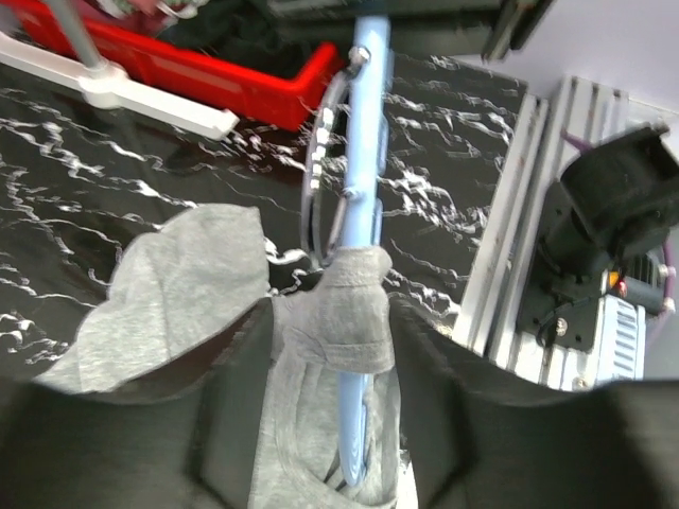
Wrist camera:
Where along the depth axis is the spot at (226, 368), counting from the camera?
(1) 14.8 centimeters
(2) 8.6 centimeters
(3) 25.5 centimeters
2

What's the 3D distance the spot at (297, 41) to the spot at (379, 54)?
(1) 2.2 centimeters
(2) 8.4 centimeters
(3) 5.4 centimeters
(4) 3.5 centimeters
4

Is the spot at (553, 250) nearer than 86 centimeters to the camera or not?
(1) No
(2) Yes
2

How much distance separates the camera from the spot at (554, 268)?
(1) 66.4 centimeters
(2) 40.8 centimeters
2

How much distance separates the camera from the spot at (566, 218)?
(1) 62.7 centimeters
(2) 23.7 centimeters
(3) 38.5 centimeters
3

